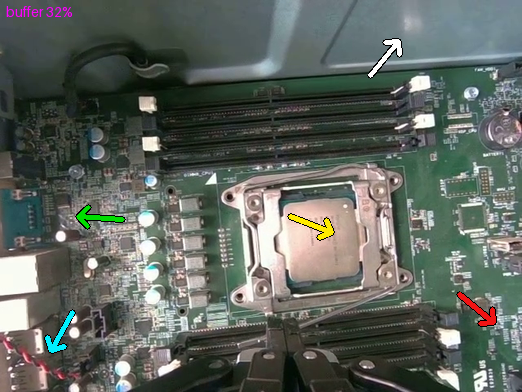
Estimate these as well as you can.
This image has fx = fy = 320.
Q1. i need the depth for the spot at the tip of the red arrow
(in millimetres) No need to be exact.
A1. 186

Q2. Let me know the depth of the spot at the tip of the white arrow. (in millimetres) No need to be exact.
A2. 155

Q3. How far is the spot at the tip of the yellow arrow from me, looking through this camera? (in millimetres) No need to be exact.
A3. 173

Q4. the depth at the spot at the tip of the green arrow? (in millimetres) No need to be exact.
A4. 175

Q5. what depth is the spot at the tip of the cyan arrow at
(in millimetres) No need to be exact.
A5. 164

